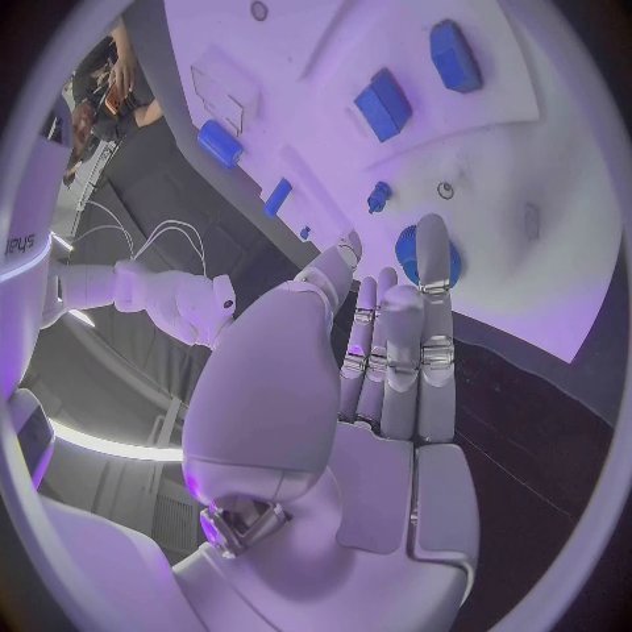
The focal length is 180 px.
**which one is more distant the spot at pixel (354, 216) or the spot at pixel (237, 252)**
The spot at pixel (237, 252) lies farther out.

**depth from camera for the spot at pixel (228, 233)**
Maybe 106.7 cm.

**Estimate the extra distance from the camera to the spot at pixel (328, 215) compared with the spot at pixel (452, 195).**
The gap is 12.1 cm.

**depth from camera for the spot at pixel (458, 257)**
Close to 10.2 cm.

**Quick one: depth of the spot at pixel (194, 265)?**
101.6 cm.

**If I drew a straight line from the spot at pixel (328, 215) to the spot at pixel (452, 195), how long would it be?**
Around 14.2 cm, point to point.

